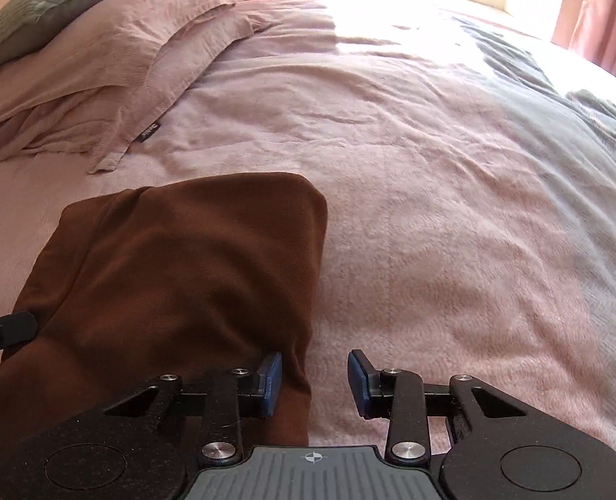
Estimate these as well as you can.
camera-to-spot at [565, 209] distance:
23.0 cm
camera-to-spot at [510, 118] distance:
31.5 cm
the spot at [156, 174] camera distance:
28.5 cm
spatial distance the spot at [510, 118] to the spot at [462, 329]:
29.7 cm
the spot at [462, 329] distance to camera:
17.3 cm
